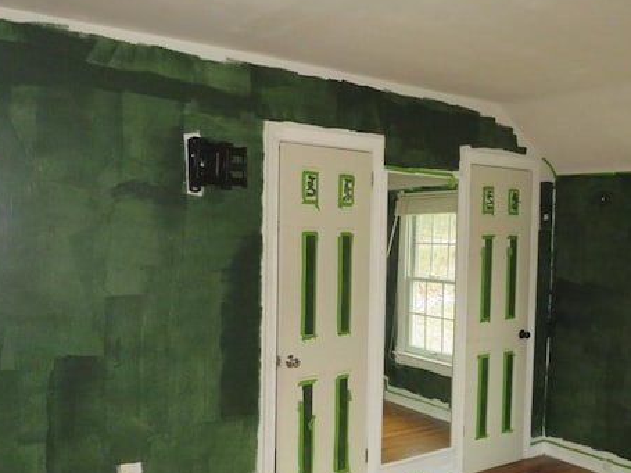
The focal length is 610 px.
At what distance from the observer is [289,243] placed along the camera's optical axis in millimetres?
3219

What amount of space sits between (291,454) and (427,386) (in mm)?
1197

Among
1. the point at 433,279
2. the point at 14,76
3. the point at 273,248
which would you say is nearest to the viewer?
the point at 14,76

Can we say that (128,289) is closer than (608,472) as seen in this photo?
Yes

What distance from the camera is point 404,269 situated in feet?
13.0

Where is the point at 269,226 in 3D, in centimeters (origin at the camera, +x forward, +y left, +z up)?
(316, 24, 5)

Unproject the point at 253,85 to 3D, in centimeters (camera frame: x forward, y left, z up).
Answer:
(313, 32, 76)

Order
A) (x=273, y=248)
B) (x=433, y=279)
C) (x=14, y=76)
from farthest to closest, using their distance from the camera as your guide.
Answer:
1. (x=433, y=279)
2. (x=273, y=248)
3. (x=14, y=76)

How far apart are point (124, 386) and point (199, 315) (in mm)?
474

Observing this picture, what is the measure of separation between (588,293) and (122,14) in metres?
3.49

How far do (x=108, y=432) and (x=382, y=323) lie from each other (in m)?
1.64

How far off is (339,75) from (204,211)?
111cm

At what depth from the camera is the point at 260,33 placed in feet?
9.19

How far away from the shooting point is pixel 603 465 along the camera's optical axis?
4140 millimetres

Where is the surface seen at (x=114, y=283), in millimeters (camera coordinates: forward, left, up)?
(2759, 910, -214)

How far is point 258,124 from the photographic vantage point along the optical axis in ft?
10.3

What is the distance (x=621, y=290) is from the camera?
412 cm

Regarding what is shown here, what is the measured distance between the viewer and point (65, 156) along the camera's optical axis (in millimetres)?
2650

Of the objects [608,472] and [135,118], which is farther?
[608,472]

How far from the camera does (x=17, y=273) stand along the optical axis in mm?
2542

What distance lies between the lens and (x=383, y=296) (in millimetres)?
3626

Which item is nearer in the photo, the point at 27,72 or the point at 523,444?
the point at 27,72

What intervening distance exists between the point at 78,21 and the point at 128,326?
135 cm
